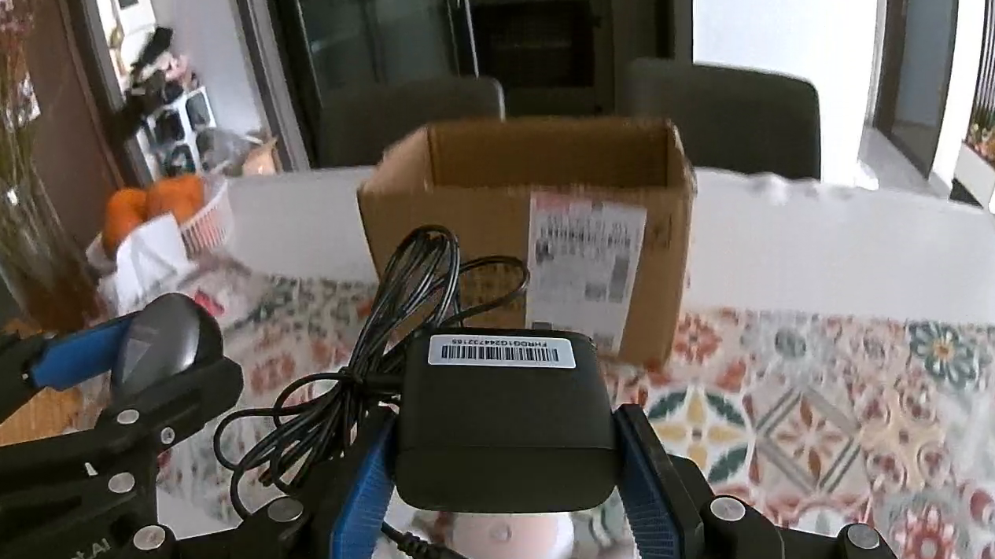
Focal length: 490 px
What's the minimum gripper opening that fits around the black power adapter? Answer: about 0.048 m
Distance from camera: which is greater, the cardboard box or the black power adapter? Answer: the cardboard box
